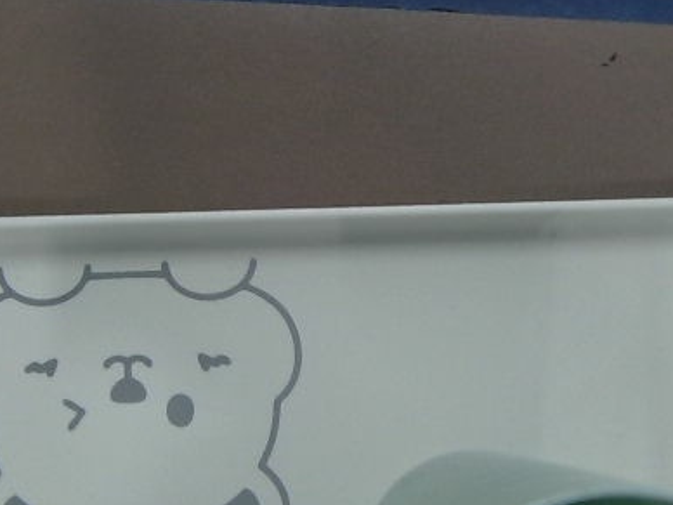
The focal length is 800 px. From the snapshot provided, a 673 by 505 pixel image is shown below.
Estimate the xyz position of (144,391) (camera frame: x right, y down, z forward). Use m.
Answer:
(-0.057, 0.042, 0.240)

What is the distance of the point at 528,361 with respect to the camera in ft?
0.804

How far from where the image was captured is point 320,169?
0.246 metres

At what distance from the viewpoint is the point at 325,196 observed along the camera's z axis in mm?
245

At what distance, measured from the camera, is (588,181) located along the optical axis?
0.250m

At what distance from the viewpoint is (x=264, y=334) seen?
24.2 centimetres

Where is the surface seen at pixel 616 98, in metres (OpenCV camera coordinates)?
(0.087, -0.048, 0.251)

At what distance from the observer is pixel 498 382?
24.5 cm

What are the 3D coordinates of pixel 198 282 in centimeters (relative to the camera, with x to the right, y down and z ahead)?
(-4.2, 0.9, 24.1)

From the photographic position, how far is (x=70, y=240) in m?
0.237

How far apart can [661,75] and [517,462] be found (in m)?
0.126

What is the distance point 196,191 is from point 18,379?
0.077 metres

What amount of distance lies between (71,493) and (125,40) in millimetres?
138

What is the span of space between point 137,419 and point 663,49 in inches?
7.76

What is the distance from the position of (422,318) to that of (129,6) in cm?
13.2

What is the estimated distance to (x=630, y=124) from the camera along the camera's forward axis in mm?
251

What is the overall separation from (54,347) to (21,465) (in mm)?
36

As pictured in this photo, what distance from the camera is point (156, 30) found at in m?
0.245
